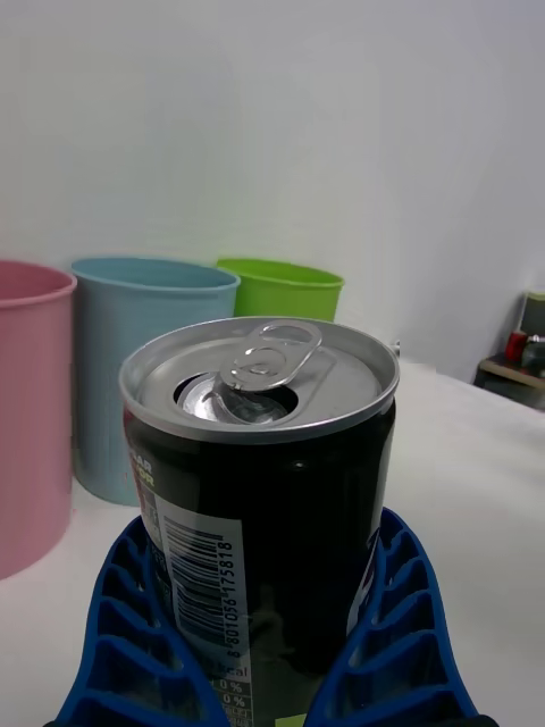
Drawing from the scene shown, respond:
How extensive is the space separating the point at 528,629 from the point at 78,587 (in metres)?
0.369

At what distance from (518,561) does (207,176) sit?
54.6cm

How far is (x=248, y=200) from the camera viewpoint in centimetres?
59.9

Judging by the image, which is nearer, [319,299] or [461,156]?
[319,299]

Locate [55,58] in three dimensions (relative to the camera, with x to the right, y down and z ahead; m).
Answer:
(-0.192, -0.274, 0.394)

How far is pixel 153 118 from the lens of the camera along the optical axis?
47.3cm

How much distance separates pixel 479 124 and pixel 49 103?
2.951ft

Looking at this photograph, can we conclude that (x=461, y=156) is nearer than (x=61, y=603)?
No

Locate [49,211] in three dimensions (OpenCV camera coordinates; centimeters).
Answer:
(-21.8, -15.1, 43.6)

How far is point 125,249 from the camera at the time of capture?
505mm

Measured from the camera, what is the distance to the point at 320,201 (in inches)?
27.46

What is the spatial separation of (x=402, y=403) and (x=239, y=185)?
17.97 inches

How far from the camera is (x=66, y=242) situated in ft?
1.502

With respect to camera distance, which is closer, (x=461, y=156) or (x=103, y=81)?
(x=103, y=81)

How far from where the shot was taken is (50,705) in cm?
27.0

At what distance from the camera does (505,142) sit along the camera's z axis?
1068 millimetres

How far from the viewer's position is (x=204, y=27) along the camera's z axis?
476mm
